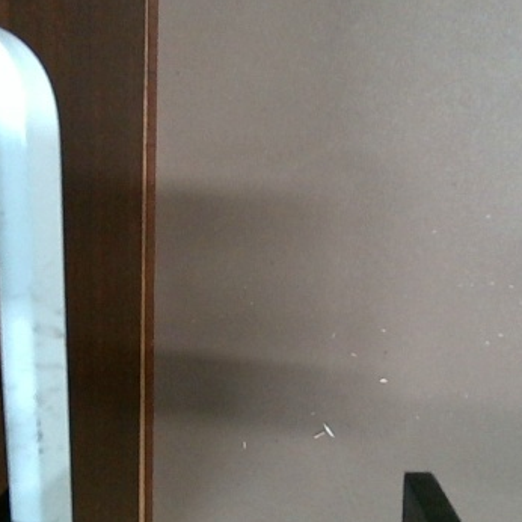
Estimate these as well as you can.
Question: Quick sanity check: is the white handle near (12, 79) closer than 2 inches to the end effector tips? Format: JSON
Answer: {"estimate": false}

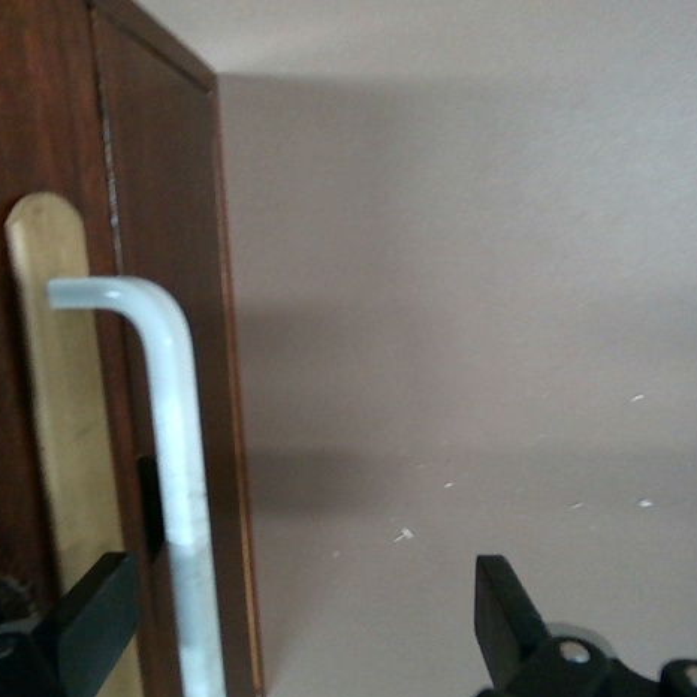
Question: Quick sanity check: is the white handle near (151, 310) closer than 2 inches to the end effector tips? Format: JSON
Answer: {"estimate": false}

